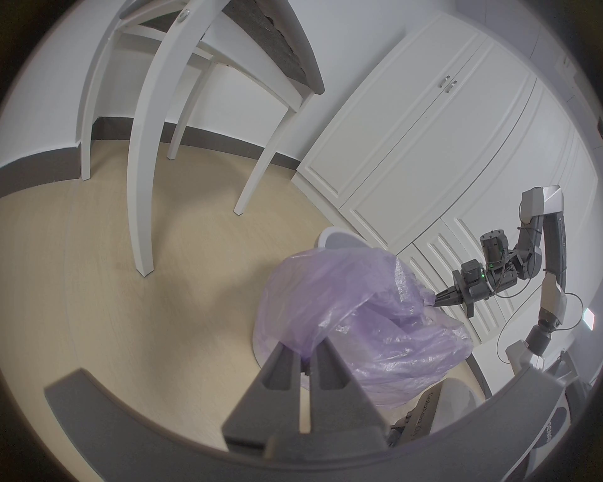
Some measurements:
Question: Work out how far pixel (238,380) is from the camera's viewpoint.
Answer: approximately 21.5 cm

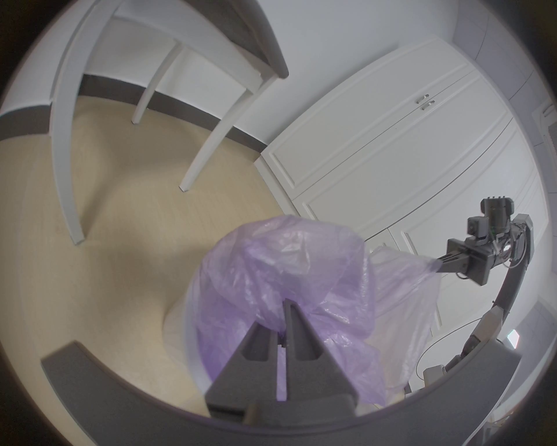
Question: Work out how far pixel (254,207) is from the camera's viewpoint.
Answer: approximately 70.7 cm

